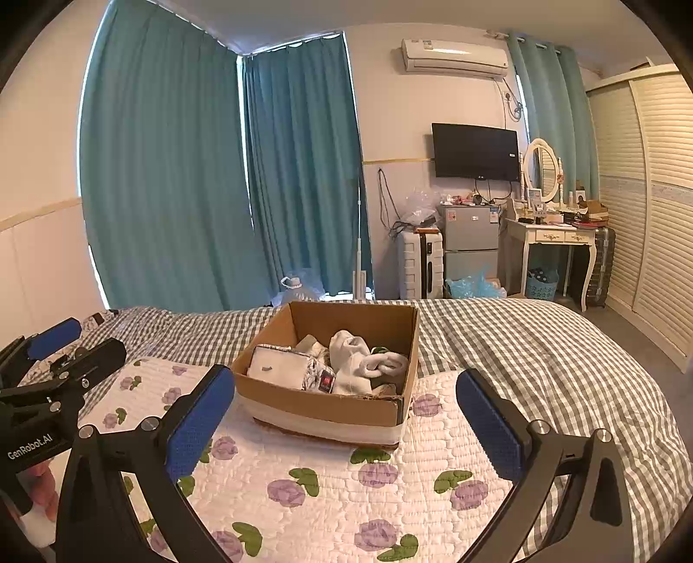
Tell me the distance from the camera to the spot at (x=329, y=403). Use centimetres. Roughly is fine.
26 centimetres
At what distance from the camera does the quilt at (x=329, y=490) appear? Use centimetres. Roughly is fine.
25 centimetres
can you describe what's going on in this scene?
this is a bedroom seen from behind some black gripper arms with blue pads, looking across a bed with checkered and floral bedding. an open box with pale fabric items and a few other things sits on the bed. behind it there are teal curtains, a tv, a small fridge, a suitcase and a white vanity table with a mirror.
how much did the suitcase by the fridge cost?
i can't tell what it cost from a photo.
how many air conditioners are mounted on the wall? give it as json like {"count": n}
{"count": 1}
